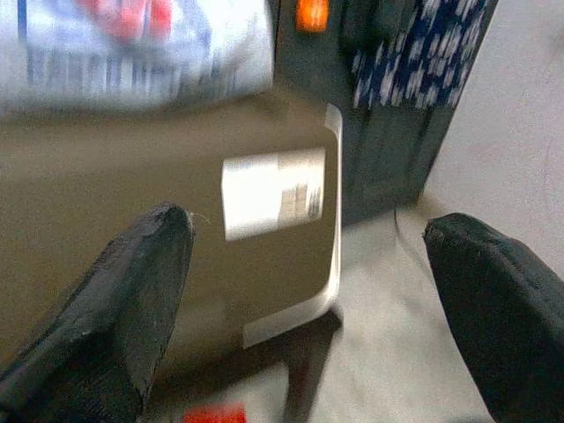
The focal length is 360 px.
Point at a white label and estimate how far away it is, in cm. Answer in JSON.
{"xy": [269, 191], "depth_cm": 30.5}
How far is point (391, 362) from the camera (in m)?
0.930
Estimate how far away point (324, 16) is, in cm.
76.2
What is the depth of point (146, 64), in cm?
31.0
